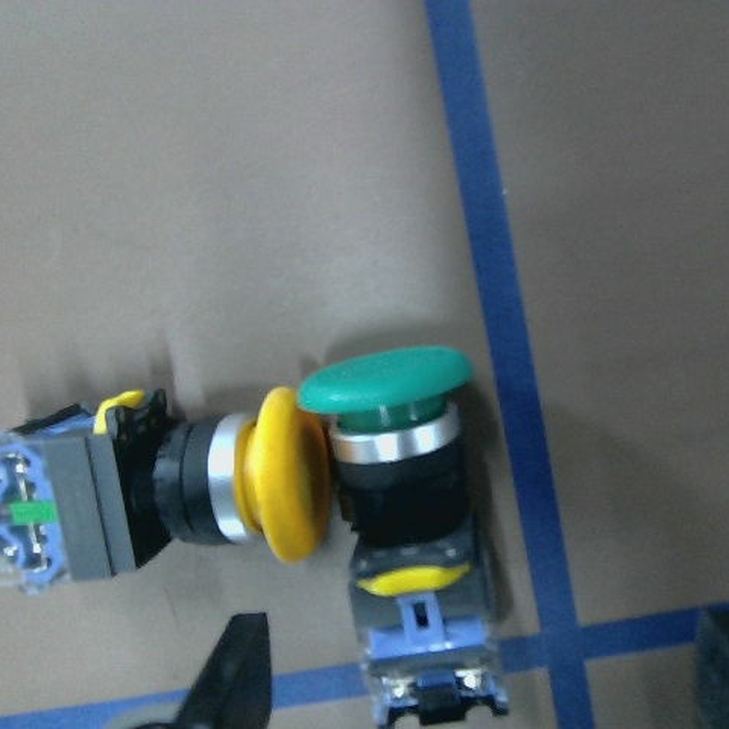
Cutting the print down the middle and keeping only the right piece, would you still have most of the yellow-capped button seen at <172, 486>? No.
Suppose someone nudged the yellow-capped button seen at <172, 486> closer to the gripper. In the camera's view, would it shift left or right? Right.
